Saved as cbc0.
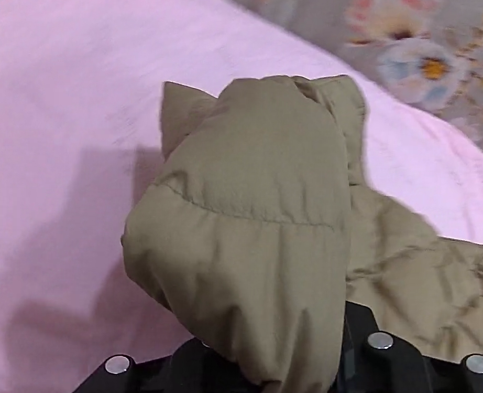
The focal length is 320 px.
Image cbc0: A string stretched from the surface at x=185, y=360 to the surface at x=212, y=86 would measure 424 mm.
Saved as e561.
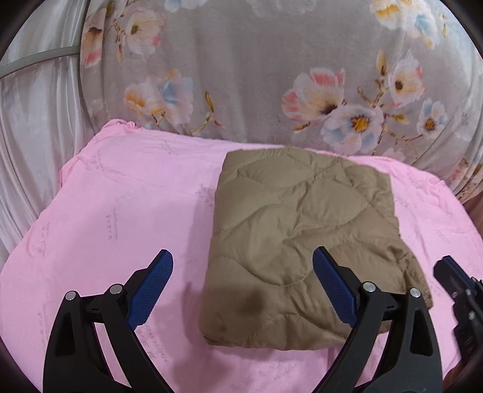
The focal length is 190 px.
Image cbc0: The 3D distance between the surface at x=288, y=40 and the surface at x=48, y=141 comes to 542 mm.
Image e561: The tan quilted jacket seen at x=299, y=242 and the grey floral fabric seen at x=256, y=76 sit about 422 mm from each other.
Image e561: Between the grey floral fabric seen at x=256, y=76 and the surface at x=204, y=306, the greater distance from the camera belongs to the grey floral fabric seen at x=256, y=76.
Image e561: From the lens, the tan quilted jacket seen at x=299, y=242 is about 184 mm away.
